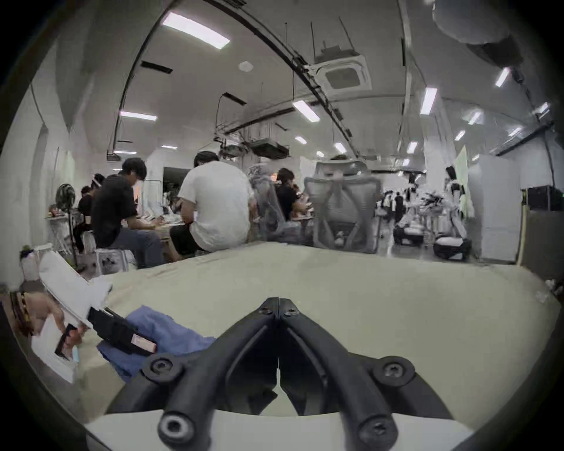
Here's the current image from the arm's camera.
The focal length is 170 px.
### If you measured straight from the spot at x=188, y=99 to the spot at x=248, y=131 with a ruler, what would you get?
3.32 metres

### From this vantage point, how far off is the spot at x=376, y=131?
5.61 metres

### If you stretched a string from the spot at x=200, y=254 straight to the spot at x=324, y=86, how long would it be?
3.62 metres

